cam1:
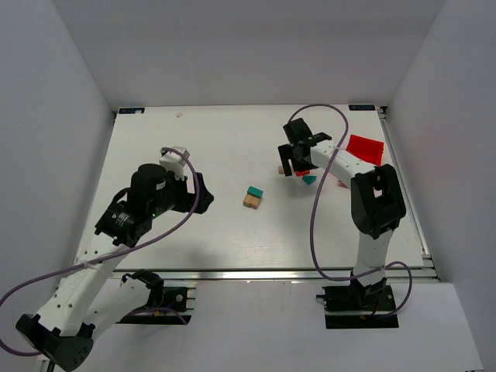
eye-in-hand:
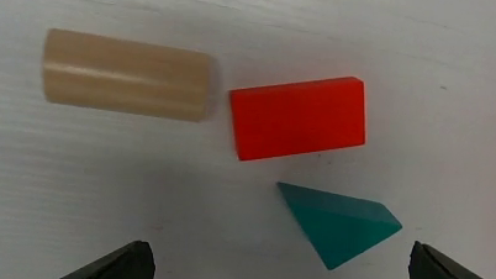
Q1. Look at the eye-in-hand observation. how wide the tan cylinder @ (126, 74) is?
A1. approx. 2.3 centimetres

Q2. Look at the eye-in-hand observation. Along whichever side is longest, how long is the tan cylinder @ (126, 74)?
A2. approx. 5.9 centimetres

